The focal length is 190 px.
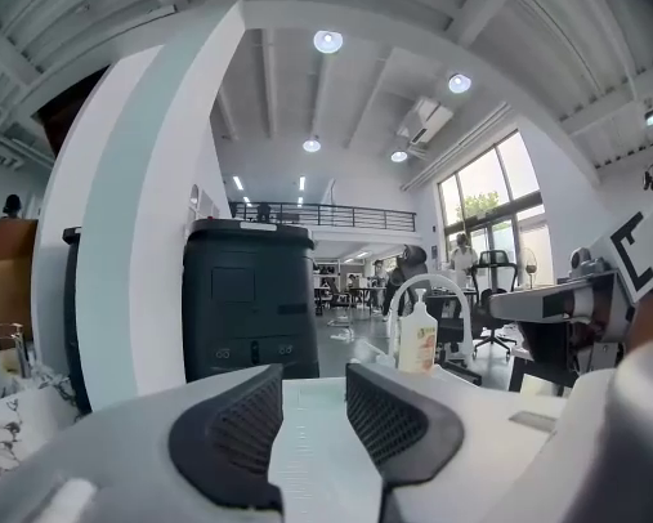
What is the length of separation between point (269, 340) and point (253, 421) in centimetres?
66.8

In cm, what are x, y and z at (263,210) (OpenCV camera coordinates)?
(-200.3, -165.1, 593.8)

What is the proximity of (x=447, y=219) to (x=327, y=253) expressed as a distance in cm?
398.8

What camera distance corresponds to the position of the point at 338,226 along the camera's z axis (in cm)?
626.1

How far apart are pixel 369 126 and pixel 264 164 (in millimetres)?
3348

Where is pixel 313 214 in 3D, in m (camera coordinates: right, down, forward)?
(-0.410, -1.543, 6.256)

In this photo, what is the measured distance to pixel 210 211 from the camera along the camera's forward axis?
220.1 centimetres

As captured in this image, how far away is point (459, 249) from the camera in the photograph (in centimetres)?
300.8

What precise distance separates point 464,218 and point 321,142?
4839 mm

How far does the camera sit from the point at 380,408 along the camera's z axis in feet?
0.22

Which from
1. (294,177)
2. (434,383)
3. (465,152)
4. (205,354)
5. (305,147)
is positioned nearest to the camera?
(434,383)

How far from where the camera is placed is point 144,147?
0.33 metres

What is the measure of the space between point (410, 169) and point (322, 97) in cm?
379.6

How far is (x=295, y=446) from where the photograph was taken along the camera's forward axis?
29.6 centimetres

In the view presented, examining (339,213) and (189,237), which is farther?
(339,213)

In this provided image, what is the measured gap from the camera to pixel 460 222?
5068 mm

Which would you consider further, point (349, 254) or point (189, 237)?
point (349, 254)

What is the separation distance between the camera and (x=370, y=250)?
638.3 cm

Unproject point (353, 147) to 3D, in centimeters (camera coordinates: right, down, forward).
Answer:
(91.8, -371.8, 587.1)

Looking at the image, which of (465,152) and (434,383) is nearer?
(434,383)

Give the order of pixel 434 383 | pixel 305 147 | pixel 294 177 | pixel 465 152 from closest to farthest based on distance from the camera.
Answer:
pixel 434 383, pixel 465 152, pixel 305 147, pixel 294 177

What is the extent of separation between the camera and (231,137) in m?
4.96

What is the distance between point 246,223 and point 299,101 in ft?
18.00
